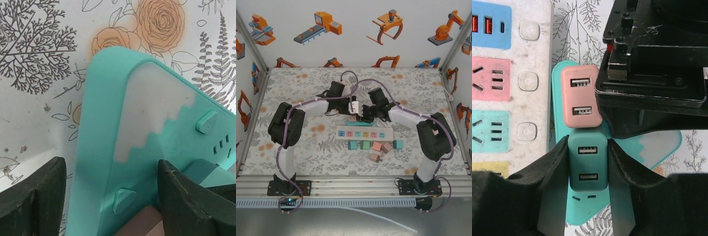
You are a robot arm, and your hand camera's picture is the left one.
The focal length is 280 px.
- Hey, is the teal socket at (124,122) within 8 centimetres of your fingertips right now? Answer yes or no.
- yes
